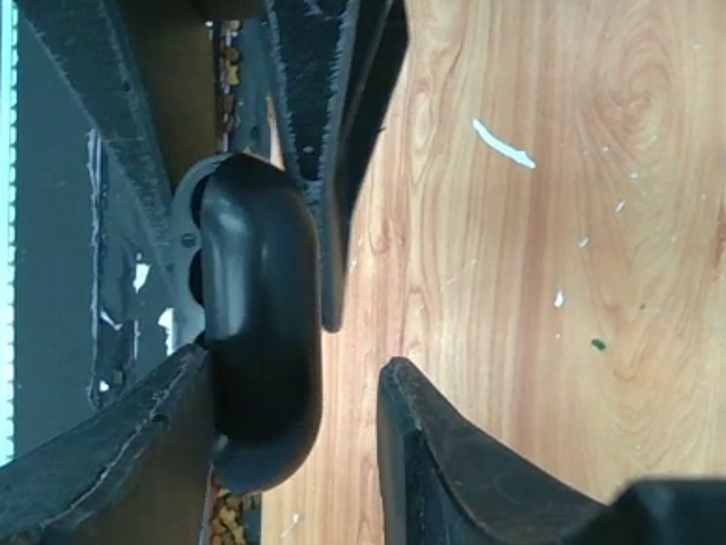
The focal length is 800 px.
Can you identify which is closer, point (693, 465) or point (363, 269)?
point (693, 465)

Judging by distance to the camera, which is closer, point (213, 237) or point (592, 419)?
point (213, 237)

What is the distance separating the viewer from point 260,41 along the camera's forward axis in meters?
0.399

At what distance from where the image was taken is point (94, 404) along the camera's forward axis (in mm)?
419

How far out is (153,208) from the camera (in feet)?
0.535

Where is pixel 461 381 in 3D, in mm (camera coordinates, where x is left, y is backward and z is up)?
(-44, -364, -49)

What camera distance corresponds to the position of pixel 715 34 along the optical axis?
329 millimetres

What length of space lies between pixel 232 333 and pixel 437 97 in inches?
9.56

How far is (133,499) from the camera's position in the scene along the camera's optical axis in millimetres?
87

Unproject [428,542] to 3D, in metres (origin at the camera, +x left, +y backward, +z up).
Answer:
(-0.006, -0.076, -0.026)

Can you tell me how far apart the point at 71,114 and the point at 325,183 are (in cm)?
30.3

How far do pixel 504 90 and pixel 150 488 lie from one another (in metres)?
0.293

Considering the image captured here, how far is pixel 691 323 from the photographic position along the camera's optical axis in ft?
1.101

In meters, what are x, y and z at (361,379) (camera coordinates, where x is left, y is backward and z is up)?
(0.001, -0.378, -0.050)

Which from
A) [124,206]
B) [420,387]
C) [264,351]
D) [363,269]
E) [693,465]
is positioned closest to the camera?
[420,387]

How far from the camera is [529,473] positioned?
0.090 m

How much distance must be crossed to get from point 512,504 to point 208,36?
0.422 feet

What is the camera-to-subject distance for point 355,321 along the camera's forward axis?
37.8 cm

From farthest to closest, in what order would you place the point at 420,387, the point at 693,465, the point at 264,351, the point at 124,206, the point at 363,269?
the point at 124,206 → the point at 363,269 → the point at 693,465 → the point at 264,351 → the point at 420,387

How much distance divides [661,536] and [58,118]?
433 mm

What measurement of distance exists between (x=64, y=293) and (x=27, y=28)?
0.475 feet

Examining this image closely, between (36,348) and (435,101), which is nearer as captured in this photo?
(435,101)

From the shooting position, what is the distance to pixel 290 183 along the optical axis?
0.495ft
